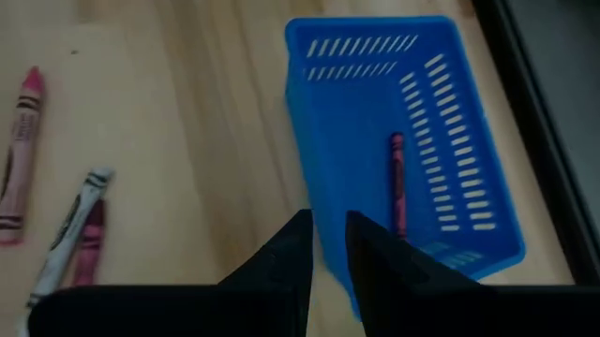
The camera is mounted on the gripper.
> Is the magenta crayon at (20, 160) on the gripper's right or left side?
The magenta crayon at (20, 160) lies to the gripper's left.
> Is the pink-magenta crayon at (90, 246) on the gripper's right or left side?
The pink-magenta crayon at (90, 246) lies to the gripper's left.
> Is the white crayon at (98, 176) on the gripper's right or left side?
The white crayon at (98, 176) lies to the gripper's left.
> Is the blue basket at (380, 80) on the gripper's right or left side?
The blue basket lies to the gripper's right.
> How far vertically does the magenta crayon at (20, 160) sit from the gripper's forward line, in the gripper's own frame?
In the gripper's frame, the magenta crayon at (20, 160) sits relative to its pointing line, up or down, at 0.8 centimetres up.
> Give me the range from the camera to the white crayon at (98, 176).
The distance from the camera to the white crayon at (98, 176) is 15.9 centimetres.
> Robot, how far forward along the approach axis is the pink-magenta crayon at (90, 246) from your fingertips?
In the pointing direction, the distance still to close between the jaws and the pink-magenta crayon at (90, 246) is 3.3 centimetres.
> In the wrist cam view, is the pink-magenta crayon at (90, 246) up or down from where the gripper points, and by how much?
The gripper's vertical error to the pink-magenta crayon at (90, 246), expressed in its own frame, is 3.4 centimetres down.
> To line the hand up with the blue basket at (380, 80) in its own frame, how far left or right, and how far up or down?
The alignment correction needed for the blue basket at (380, 80) in the end effector's frame is 4.7 centimetres right and 3.9 centimetres up.
